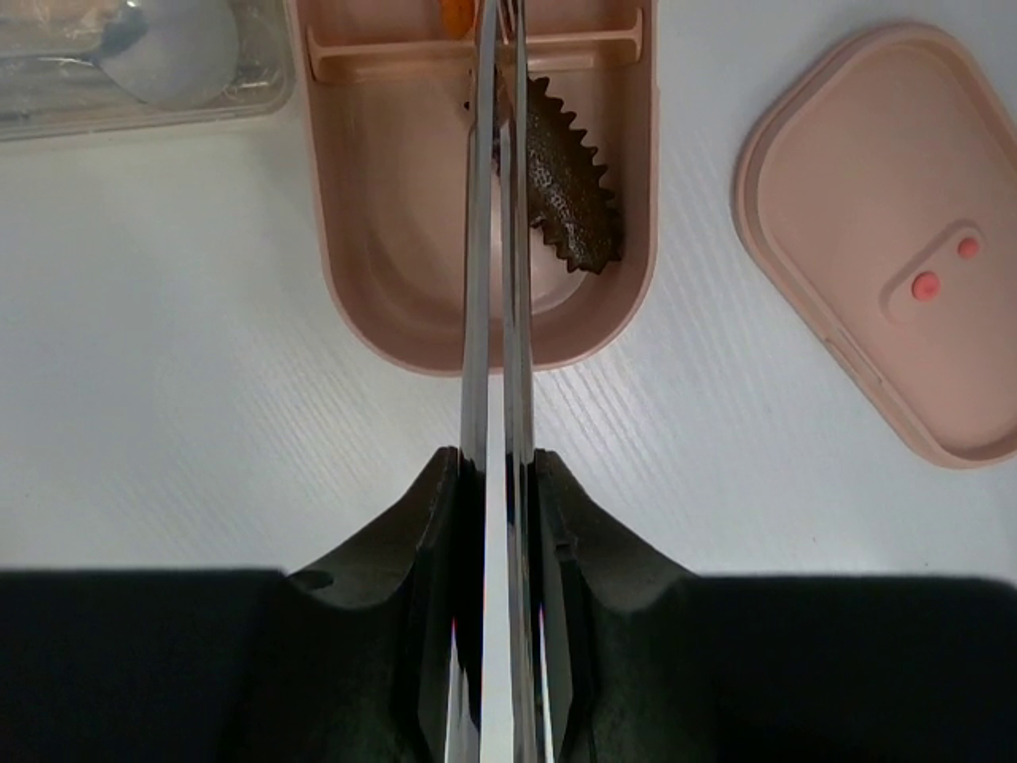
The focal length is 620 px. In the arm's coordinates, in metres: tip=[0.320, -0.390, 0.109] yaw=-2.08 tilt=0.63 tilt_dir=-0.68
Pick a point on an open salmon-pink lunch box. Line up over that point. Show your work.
Open salmon-pink lunch box: at (398, 223)
Going straight down, the gripper lands at: (475, 377)
Error right in the picture ≈ -0.028 m
Error up in the picture ≈ 0.058 m
Picture right, in the arm's axes = (cos(yaw), sin(yaw)) = (cos(-2.08), sin(-2.08)) = (-0.487, -0.873)
Picture up, in the arm's axes = (-sin(yaw), cos(yaw)) = (0.873, -0.487)
Move = error right × picture right + error up × picture up = -0.028 × (-0.487, -0.873) + 0.058 × (0.873, -0.487) = (0.064, -0.004) m
New position = tip + move = (0.320, -0.390) + (0.064, -0.004) = (0.384, -0.394) m
Length of the move = √(0.064² + (-0.004)²) = 0.064 m
Lined up before moving (within 0.02 m)? 0.064 ≥ 0.02, so no
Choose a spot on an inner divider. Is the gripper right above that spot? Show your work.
Inner divider: at (366, 51)
Going straight down, the gripper lands at: (475, 377)
Error right in the picture ≈ -0.034 m
Error up in the picture ≈ 0.107 m
Picture right, in the arm's axes = (cos(yaw), sin(yaw)) = (cos(-2.08), sin(-2.08)) = (-0.487, -0.873)
Picture up, in the arm's axes = (-sin(yaw), cos(yaw)) = (0.873, -0.487)
Move = error right × picture right + error up × picture up = -0.034 × (-0.487, -0.873) + 0.107 × (0.873, -0.487) = (0.110, -0.022) m
New position = tip + move = (0.320, -0.390) + (0.110, -0.022) = (0.430, -0.412) m
Length of the move = √(0.110² + (-0.022)²) = 0.112 m
Lined up (within 0.02 m)? 0.112 ≥ 0.02, so no
